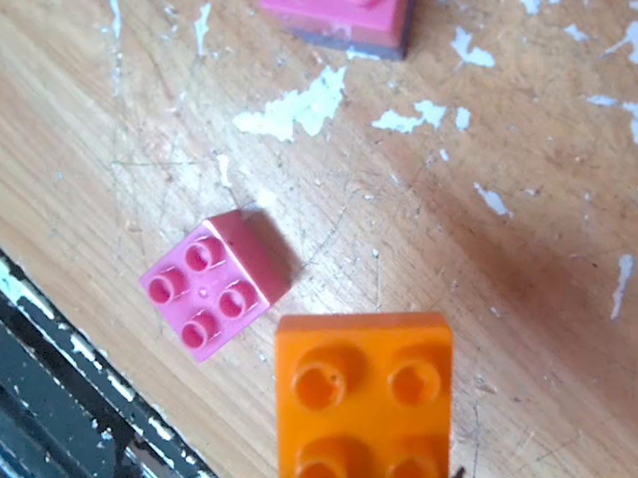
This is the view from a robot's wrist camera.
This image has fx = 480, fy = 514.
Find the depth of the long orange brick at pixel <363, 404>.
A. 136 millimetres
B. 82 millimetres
B
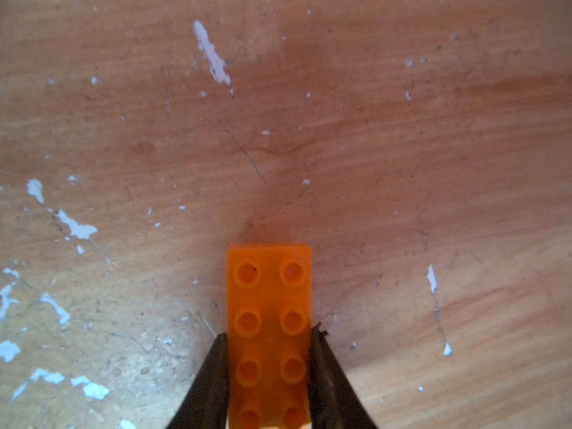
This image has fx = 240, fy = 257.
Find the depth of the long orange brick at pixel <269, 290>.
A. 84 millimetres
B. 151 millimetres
A
